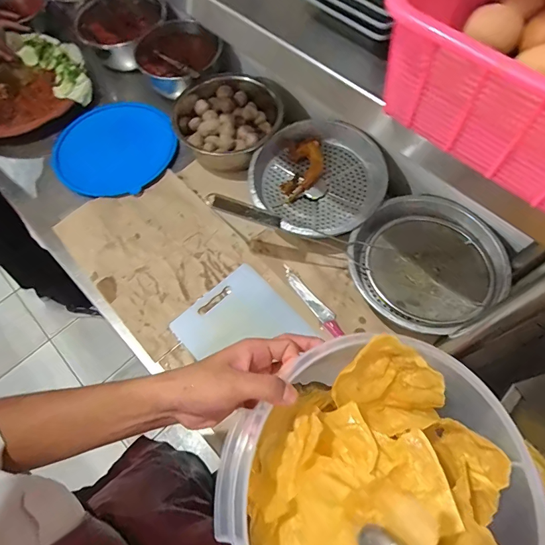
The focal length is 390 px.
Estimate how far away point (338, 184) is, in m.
0.733
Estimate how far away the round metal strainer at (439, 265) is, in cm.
69.6
